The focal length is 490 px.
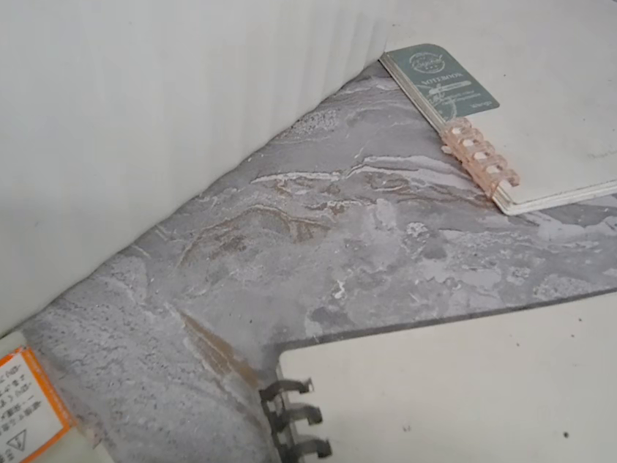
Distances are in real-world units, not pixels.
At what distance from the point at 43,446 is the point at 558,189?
23.4cm

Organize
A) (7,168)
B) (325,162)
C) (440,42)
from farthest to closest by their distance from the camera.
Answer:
(440,42), (325,162), (7,168)

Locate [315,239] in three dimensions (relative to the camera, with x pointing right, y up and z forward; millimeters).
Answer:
(2, -4, 214)

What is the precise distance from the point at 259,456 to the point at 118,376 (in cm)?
5.4

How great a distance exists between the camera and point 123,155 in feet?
0.516

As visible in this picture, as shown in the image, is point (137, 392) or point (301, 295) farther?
point (301, 295)

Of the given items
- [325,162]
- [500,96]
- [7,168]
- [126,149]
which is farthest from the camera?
[500,96]

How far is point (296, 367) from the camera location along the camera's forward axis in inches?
6.82

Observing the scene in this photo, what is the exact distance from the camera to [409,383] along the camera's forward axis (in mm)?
175

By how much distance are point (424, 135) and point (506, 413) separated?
14.5cm

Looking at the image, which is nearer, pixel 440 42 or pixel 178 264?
pixel 178 264

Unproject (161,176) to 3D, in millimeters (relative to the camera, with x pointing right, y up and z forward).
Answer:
(-56, 19, 181)

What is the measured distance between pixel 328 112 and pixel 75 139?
0.530 feet

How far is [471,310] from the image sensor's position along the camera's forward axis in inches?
7.85

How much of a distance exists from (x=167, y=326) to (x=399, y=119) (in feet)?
0.554

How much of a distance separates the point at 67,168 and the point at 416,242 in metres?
0.143

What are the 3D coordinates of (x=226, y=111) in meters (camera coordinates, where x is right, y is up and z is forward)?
(-0.033, 0.044, 0.192)

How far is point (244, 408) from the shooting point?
161 millimetres

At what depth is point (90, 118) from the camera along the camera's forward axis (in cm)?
13.8

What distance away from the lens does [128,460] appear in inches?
5.74

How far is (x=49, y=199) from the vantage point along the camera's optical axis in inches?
5.57

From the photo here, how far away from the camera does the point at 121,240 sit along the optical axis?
18.0 cm

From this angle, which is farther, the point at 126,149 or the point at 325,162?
the point at 325,162
